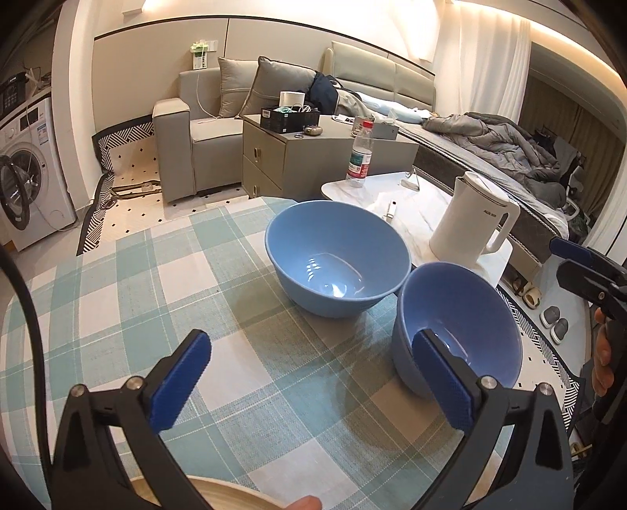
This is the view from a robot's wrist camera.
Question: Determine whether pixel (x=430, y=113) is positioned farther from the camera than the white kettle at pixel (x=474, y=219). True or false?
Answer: true

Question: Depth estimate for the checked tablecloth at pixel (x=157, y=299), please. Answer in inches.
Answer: around 10.5 inches

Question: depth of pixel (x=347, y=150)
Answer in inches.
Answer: around 31.0 inches

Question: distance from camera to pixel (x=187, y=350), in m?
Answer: around 0.085 meters

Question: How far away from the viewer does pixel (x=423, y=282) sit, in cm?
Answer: around 24.4 centimeters

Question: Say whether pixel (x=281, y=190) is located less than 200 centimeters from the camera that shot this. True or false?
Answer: true

